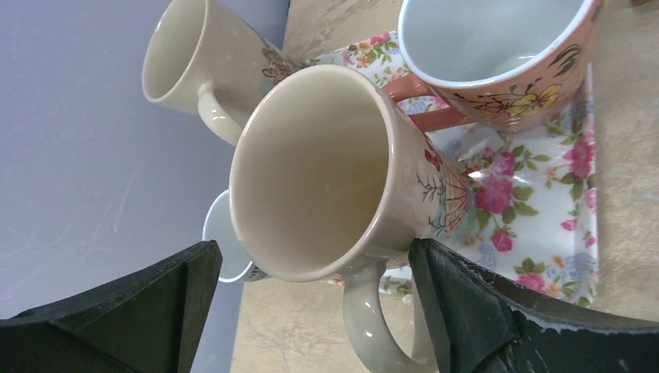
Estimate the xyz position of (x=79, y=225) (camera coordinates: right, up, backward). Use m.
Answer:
(-0.217, -0.031, -0.281)

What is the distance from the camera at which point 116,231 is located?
0.302m

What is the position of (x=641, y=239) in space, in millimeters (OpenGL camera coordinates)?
(162, -26, -175)

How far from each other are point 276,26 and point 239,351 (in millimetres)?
396

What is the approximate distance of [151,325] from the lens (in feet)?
0.306

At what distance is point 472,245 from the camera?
22.3cm

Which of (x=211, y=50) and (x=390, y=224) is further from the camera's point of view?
(x=211, y=50)

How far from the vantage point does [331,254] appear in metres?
0.160

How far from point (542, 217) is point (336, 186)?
12.9cm

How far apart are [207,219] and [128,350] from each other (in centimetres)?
18.3

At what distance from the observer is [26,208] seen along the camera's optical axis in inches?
10.04

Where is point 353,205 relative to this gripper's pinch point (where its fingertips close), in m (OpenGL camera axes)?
(0.019, 0.016, -0.040)

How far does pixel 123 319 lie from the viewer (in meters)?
0.081

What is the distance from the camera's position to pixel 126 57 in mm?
309

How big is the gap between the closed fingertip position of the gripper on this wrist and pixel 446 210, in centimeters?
6.1

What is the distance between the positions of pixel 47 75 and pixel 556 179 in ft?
1.246

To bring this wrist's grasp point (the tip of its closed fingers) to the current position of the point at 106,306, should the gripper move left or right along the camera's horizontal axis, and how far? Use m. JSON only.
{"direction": "left", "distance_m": 0.044}

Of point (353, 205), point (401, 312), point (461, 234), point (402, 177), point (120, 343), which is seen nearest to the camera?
point (120, 343)

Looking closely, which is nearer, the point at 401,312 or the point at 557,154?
the point at 557,154

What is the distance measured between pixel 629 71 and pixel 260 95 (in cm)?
24.0

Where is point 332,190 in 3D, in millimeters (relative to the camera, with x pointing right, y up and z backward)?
(-1, -1, -179)

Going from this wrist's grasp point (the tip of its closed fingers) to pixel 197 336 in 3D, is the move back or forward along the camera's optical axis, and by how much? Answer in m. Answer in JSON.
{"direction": "back", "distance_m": 0.025}

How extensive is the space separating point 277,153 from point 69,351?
105 mm

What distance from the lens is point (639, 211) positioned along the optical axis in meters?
0.177

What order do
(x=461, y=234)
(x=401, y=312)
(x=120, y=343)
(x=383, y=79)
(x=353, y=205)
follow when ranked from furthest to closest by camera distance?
(x=383, y=79)
(x=401, y=312)
(x=461, y=234)
(x=353, y=205)
(x=120, y=343)

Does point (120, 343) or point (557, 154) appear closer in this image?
point (120, 343)

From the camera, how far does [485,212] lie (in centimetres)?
22.2
